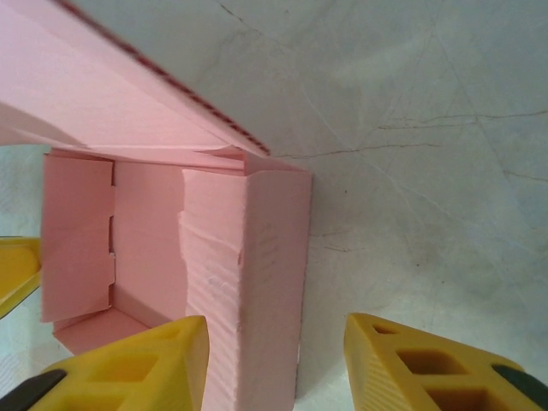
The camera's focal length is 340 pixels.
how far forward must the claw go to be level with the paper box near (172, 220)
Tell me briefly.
9.1 cm ahead.

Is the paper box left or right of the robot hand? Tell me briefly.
left

